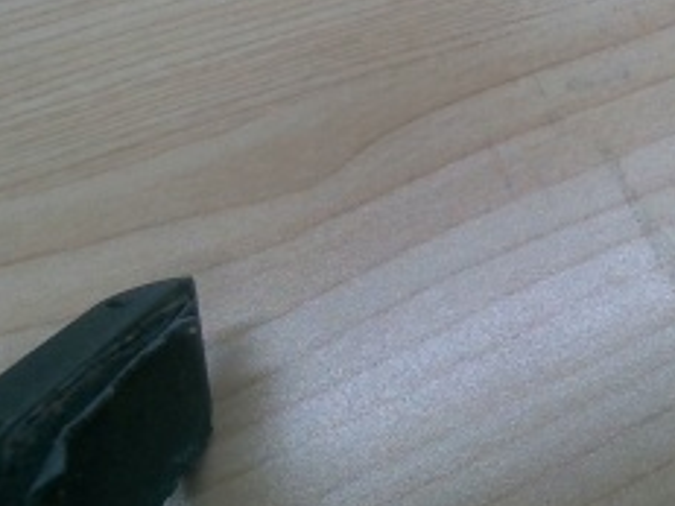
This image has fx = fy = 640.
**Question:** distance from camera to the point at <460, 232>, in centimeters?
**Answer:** 10.8cm

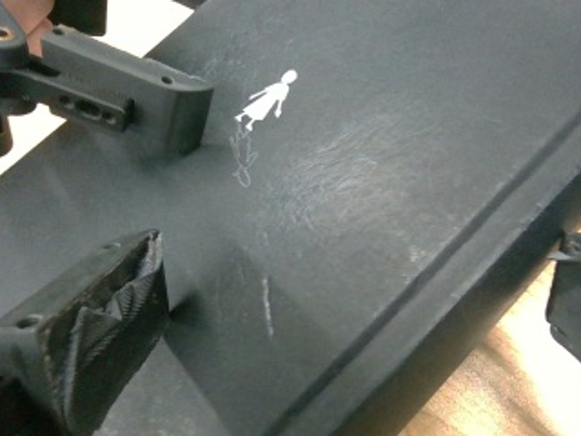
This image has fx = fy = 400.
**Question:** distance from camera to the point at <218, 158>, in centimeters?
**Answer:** 11.0cm

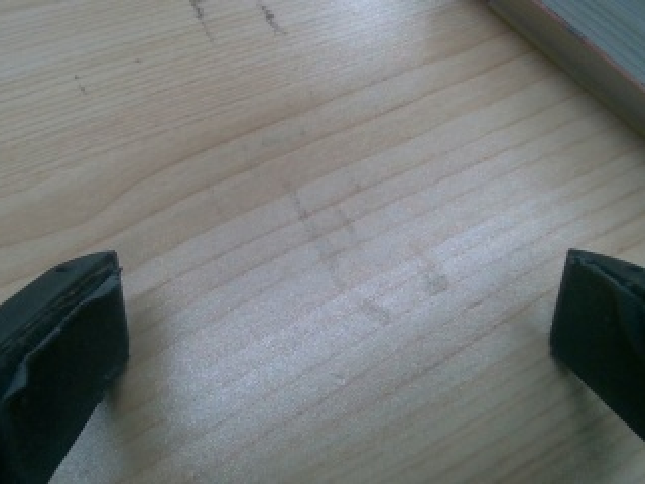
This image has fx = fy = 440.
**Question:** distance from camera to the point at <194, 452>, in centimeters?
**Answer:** 8.8cm

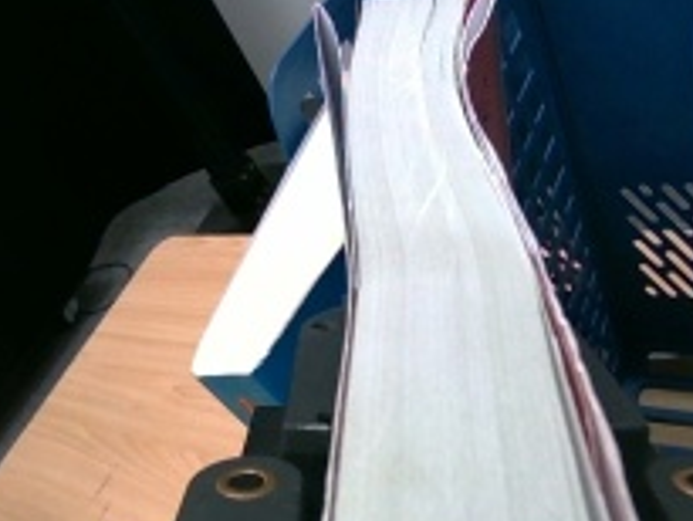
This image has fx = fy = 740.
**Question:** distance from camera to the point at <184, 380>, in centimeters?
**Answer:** 64.0cm

